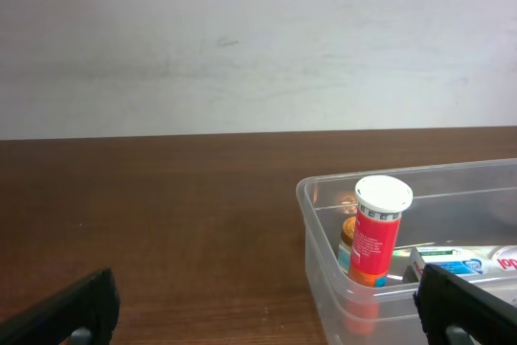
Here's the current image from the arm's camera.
How far is the container at (479, 201) laterally from where the fingertips are, in cm? Answer: right 21.9
Compute the distance along the gripper's forward axis from the finger tips to the container at (479, 201). I need it in cm. Digits only. Answer: 20.8
